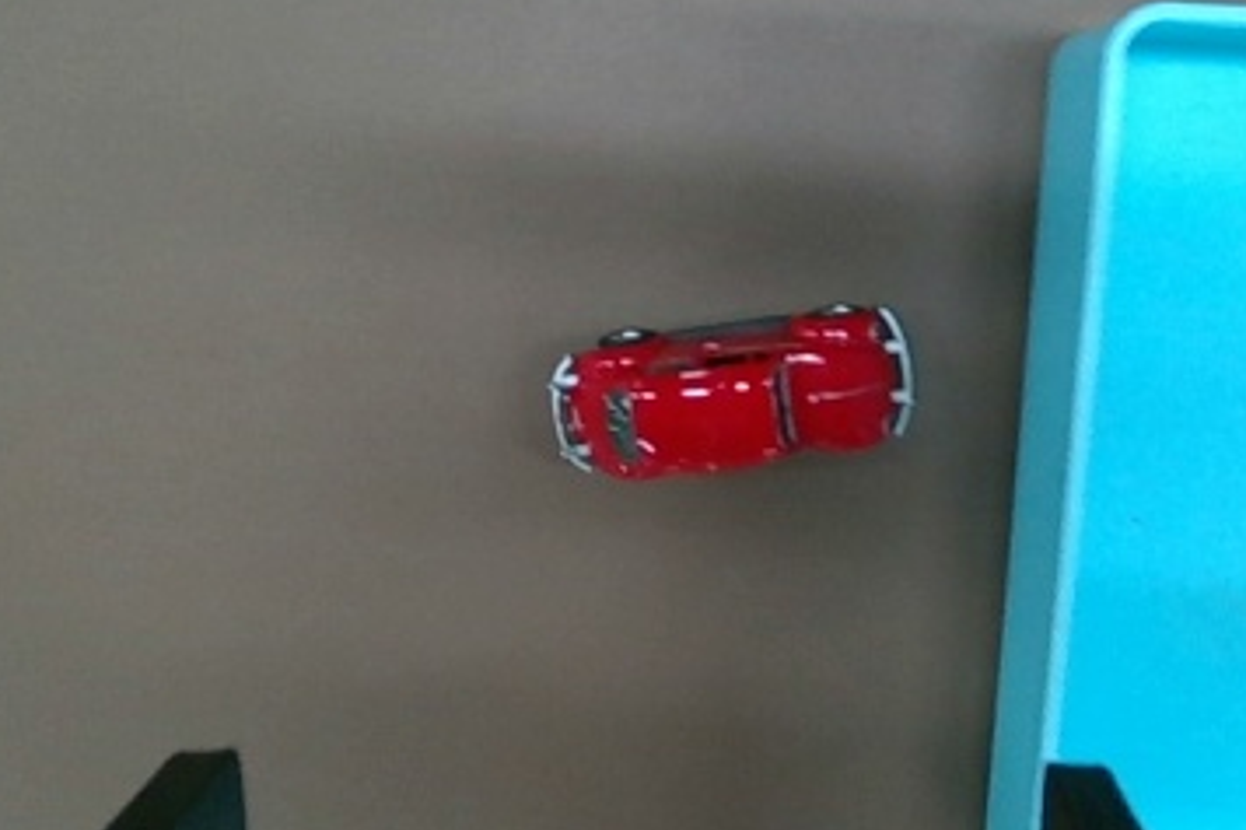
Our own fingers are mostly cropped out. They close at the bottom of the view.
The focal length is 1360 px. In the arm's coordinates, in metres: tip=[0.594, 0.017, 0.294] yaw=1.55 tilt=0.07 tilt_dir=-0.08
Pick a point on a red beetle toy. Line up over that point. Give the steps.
Red beetle toy: at (740, 393)
Going straight down, the gripper lands at: (704, 330)
Gap right in the picture ≈ 0.011 m
Gap up in the picture ≈ -0.016 m
Picture right, in the arm's axes = (cos(yaw), sin(yaw)) = (cos(1.55), sin(1.55)) = (0.021, 1.000)
Picture up, in the arm's axes = (-sin(yaw), cos(yaw)) = (-1.000, 0.021)
Move = gap right * picture right + gap up * picture up = 0.011 * (0.021, 1.000) + (-0.016) * (-1.000, 0.021) = (0.016, 0.011) m
Goal = tip + move = (0.594, 0.017) + (0.016, 0.011) = (0.610, 0.028) m
Length of the move = sqrt(0.016^2 + 0.011^2) = 0.019 m
Already lined up (within 0.02 m)? 0.019 < 0.02, so yes
